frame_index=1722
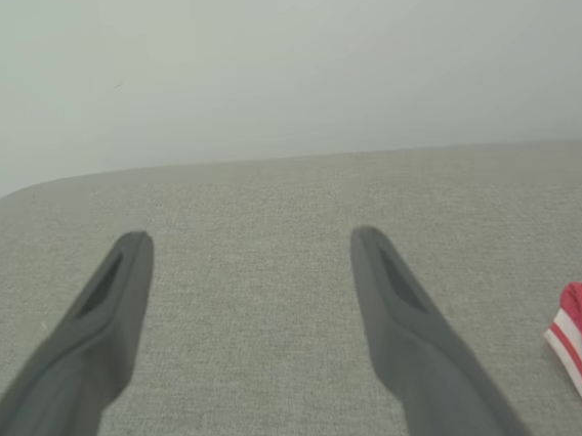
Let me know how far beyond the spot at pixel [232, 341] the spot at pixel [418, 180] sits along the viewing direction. Just about 14 cm.
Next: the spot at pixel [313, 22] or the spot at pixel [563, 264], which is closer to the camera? Going with the spot at pixel [563, 264].
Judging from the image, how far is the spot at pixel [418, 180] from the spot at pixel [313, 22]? 31 cm
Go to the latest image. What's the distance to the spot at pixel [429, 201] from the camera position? It's 40 cm away.
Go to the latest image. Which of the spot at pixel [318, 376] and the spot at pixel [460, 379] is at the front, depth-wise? The nearer one is the spot at pixel [460, 379].
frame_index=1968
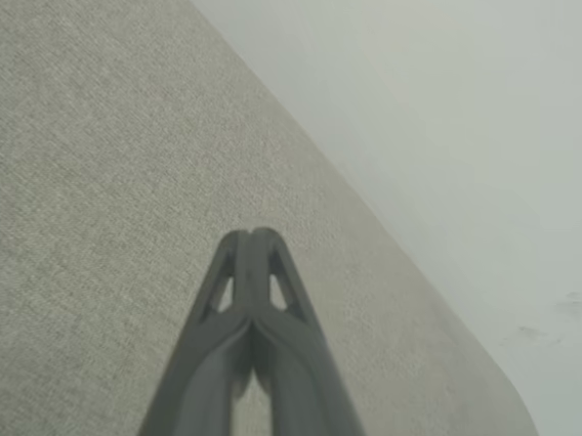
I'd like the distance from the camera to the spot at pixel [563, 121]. Roughly 66 cm from the viewpoint.
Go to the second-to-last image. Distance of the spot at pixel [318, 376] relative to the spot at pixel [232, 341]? Straight line: 6 cm.
